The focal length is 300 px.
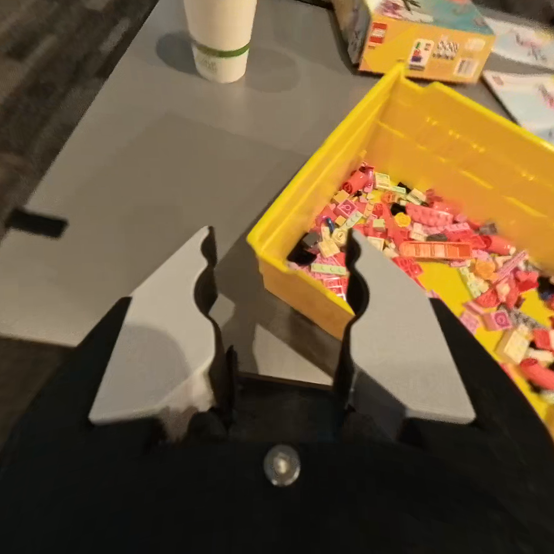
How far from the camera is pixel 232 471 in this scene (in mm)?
51

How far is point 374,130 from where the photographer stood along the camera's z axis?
291 mm

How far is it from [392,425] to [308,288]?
0.420ft

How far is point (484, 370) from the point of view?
2.78 inches

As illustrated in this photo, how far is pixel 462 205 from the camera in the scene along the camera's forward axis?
29.6 centimetres

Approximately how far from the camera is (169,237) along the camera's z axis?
0.273 meters

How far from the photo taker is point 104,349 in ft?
0.254

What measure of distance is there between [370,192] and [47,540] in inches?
12.68

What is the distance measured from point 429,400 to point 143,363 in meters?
0.066

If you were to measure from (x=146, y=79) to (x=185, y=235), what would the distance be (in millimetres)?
219

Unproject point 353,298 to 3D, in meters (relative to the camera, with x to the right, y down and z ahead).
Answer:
(0.029, 0.008, 0.110)

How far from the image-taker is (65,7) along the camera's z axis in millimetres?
1466

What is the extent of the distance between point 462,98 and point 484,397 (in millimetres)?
258

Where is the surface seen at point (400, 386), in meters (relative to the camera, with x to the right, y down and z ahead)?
(0.028, 0.024, 0.067)

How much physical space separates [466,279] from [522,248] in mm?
71

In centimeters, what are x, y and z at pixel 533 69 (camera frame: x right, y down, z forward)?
(45.0, -36.6, 49.0)

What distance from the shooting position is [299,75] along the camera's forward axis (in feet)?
1.278

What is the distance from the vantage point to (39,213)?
265mm
